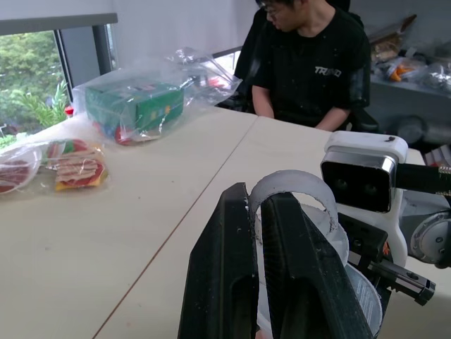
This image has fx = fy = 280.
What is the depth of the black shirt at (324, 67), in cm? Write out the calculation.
True span ≈ 37.6 cm
Edges: (268, 88), (369, 51)
Span in the image = √((369 - 268)² + (88 - 51)²) = 108 px
Depth = focal length · true span / span in the image = 280 · 37.6 / 108 = 97.5 cm
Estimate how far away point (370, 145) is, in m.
0.17
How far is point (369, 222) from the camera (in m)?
0.19
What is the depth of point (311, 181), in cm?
9.1
